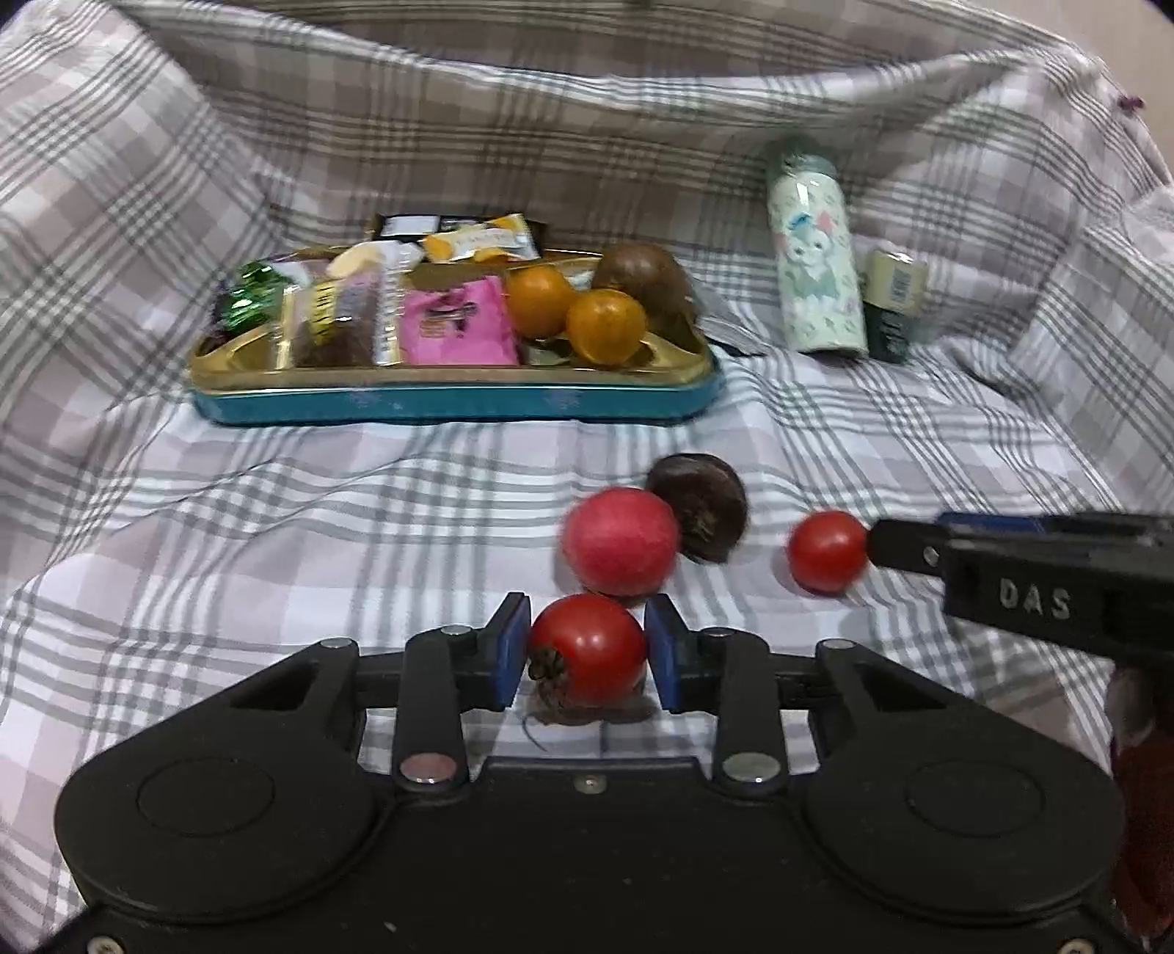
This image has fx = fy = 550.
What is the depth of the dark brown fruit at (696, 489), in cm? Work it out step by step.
Actual span ~ 4.5 cm
Edge pixels: (676, 453), (731, 553)
Span in the image = sqrt((731 - 676)**2 + (553 - 453)**2) = 114 px
Depth = focal length * actual span / span in the image = 550 * 4.5 / 114 = 21.7 cm
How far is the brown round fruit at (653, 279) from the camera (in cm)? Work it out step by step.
Actual span ~ 5.5 cm
Edge pixels: (603, 254), (687, 297)
Span in the image = sqrt((687 - 603)**2 + (297 - 254)**2) = 94 px
Depth = focal length * actual span / span in the image = 550 * 5.5 / 94 = 32.2 cm
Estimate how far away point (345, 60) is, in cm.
26.9
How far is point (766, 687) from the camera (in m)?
0.080
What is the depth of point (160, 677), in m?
0.132
